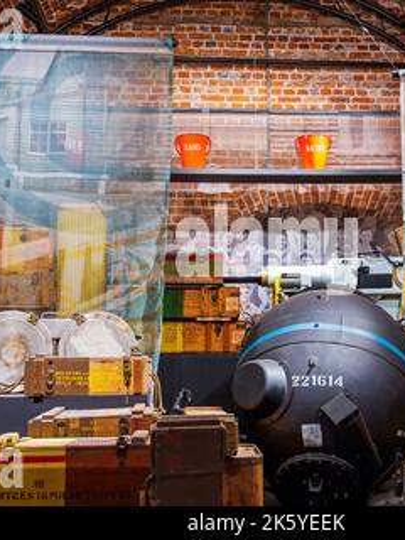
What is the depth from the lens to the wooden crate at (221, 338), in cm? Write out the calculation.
Edges: (219, 321), (219, 352)
True size parallel to the image plane ~ 30.8 cm
Size in pixels = 352 - 321 = 31 px
Focal length ~ 760 px
Distance = focal length * true size / size in pixels = 760 * 30.8 / 31 = 755.1 cm
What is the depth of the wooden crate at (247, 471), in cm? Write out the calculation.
Edges: (245, 443), (244, 506)
True size parallel to the image plane ~ 24.6 cm
Size in pixels = sqrt((245 - 244)**2 + (506 - 443)**2) = 63 px
Distance = focal length * true size / size in pixels = 760 * 24.6 / 63 = 296.8 cm
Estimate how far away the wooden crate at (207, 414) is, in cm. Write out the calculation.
Edges: (182, 409), (237, 451)
True size parallel to the image plane ~ 27.3 cm
Size in pixels = sqrt((237 - 182)**2 + (451 - 409)**2) = 69 px
Distance = focal length * true size / size in pixels = 760 * 27.3 / 69 = 300.7 cm
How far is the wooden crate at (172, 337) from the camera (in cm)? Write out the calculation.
Edges: (172, 321), (172, 353)
True size parallel to the image plane ~ 32.5 cm
Size in pixels = 353 - 321 = 32 px
Distance = focal length * true size / size in pixels = 760 * 32.5 / 32 = 771.9 cm
